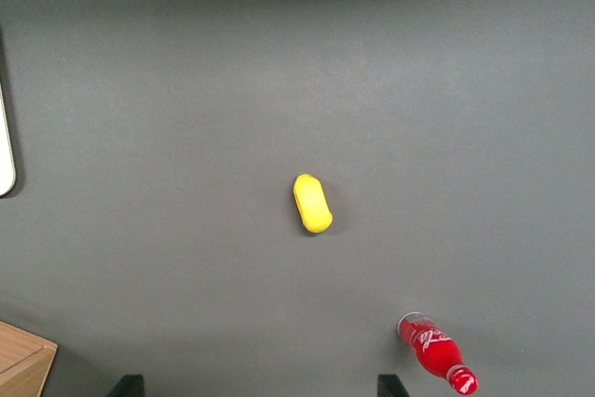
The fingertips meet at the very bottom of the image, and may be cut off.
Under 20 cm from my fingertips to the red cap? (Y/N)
N
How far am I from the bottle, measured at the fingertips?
39.8 cm
